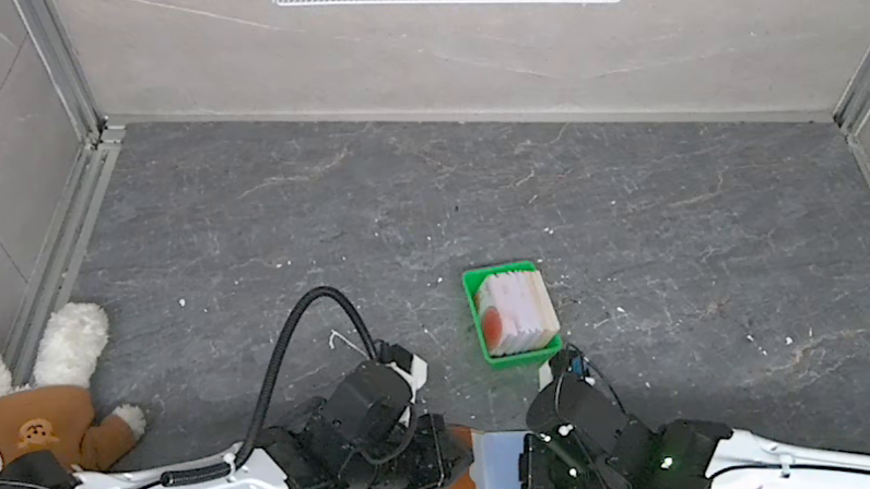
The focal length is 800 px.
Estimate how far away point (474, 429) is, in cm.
90.7
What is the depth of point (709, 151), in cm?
119.8
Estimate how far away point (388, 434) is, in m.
0.693
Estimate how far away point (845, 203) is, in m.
1.142
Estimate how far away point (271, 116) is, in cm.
126.2
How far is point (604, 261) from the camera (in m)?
1.069
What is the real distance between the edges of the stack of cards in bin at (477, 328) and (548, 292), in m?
0.096
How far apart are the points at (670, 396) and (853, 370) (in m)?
0.232
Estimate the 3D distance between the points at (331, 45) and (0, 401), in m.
0.625
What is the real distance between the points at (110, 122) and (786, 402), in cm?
104.9
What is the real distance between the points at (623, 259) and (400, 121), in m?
0.404
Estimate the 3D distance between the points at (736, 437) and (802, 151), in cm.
73.6
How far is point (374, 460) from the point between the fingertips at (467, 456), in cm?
18.0
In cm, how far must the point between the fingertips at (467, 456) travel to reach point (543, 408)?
20.9
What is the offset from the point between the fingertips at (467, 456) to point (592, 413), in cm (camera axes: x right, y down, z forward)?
9.4, -10.4, -20.2
